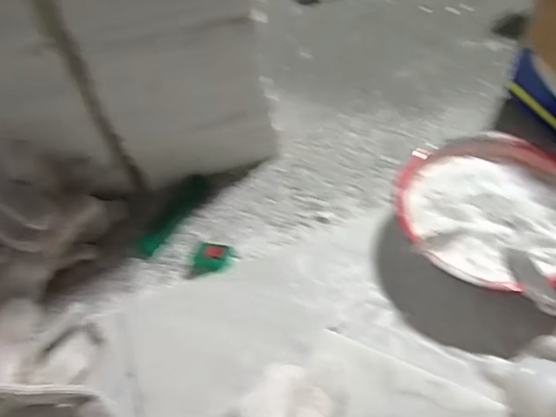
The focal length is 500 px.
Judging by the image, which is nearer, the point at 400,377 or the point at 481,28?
the point at 400,377

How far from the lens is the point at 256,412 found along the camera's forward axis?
0.30 meters

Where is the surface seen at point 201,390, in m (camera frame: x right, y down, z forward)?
(-0.059, 0.142, 0.392)

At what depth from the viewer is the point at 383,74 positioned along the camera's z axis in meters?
0.63

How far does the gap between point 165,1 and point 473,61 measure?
1.345 ft

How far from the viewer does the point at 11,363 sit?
0.42 metres

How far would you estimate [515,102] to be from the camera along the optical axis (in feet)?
1.85

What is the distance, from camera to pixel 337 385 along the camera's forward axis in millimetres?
329

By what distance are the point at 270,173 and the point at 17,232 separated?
246 mm

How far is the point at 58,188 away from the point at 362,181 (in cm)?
29.7

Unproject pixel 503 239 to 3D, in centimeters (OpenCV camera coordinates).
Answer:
(19.4, 2.7, 41.9)

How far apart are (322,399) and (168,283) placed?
214 mm

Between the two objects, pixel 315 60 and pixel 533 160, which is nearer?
pixel 533 160

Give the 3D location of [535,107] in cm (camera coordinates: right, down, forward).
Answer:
(27.9, -11.0, 52.5)

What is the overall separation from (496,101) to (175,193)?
1.276ft

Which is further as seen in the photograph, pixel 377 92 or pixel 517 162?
pixel 377 92

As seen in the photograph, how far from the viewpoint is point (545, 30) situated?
1.520 ft

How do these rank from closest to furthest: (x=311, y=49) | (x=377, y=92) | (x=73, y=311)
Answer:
(x=73, y=311) < (x=377, y=92) < (x=311, y=49)

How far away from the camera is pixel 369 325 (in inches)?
16.36

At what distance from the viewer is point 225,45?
437mm

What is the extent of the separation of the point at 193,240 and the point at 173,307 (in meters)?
0.08

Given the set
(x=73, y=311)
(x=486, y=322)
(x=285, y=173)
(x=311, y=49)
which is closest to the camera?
(x=486, y=322)

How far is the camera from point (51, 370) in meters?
0.41
